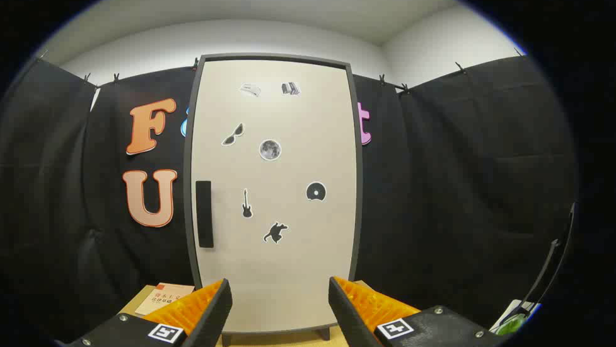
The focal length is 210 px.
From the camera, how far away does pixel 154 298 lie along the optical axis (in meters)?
0.409

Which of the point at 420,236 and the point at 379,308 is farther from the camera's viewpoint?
the point at 420,236

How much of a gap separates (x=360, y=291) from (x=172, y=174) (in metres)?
0.902

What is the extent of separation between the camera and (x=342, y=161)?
429 mm

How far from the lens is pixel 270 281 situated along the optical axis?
0.374 meters

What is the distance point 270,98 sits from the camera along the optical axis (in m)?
0.402

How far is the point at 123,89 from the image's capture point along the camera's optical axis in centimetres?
70.3

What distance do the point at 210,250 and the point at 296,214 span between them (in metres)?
0.190

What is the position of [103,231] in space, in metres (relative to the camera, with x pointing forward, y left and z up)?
(0.596, 0.997, -0.293)

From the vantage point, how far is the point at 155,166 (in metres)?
0.742

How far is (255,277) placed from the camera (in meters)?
0.365

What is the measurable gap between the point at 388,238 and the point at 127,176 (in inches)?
57.71

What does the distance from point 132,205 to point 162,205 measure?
0.178 meters

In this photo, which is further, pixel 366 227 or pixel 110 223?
pixel 366 227

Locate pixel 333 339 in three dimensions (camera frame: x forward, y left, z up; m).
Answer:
(0.425, -0.106, -0.561)

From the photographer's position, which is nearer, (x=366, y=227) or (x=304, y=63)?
(x=304, y=63)

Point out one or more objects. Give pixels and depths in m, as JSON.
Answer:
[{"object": "dark vertical handle", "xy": [204, 214], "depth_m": 0.329}, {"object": "shoe cabinet", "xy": [274, 194], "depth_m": 0.387}]

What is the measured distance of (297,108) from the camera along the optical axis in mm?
415
